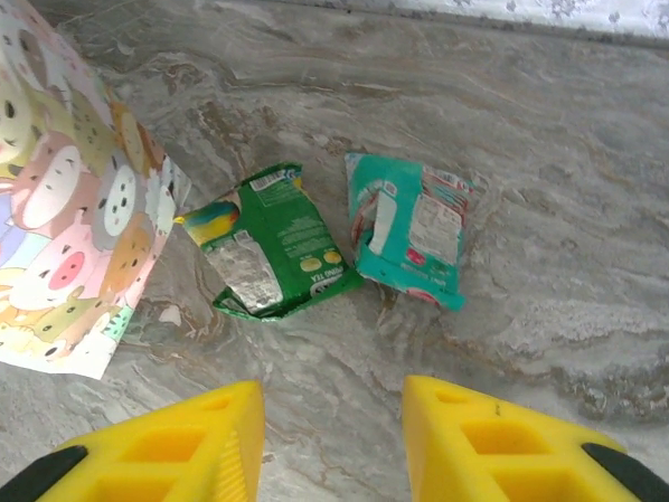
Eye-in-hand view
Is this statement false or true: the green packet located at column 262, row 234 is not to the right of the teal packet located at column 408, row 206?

true

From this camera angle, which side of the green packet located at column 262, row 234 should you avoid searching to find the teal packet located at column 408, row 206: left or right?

left

